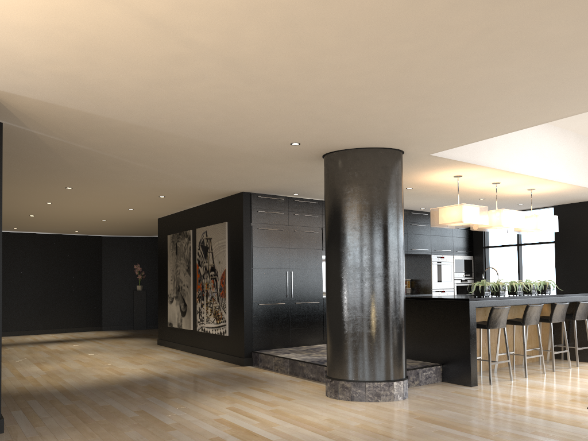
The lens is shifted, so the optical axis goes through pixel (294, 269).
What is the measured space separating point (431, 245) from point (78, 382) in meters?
7.11

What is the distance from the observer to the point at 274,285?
27.0 feet

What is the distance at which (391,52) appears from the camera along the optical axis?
10.6ft

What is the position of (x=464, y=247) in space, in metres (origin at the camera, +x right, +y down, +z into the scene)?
(3.74, -0.47, 11.12)

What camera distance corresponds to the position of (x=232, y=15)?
9.09ft

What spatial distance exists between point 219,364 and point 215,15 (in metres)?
6.14

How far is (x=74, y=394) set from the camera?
19.5ft

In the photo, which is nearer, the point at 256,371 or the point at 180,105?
the point at 180,105

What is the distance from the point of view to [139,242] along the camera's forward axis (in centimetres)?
1498

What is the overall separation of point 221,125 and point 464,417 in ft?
11.6

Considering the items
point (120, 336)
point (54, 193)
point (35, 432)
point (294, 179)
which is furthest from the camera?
point (120, 336)

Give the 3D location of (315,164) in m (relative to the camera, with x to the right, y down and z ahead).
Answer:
(0.26, -1.29, 6.23)

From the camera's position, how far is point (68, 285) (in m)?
14.1

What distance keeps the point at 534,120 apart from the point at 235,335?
5297 millimetres

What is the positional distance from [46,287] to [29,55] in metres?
11.8

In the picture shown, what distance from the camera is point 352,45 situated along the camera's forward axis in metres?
3.13

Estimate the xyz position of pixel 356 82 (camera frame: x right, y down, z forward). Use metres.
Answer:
(0.46, -1.36, 3.72)

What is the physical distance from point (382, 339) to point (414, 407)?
761 millimetres

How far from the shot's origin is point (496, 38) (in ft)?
10.0

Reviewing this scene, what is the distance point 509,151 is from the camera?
22.2 ft

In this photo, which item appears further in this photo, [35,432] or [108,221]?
[108,221]

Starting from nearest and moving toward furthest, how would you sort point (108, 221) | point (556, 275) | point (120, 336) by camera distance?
point (556, 275), point (108, 221), point (120, 336)

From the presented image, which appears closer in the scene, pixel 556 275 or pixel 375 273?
pixel 375 273
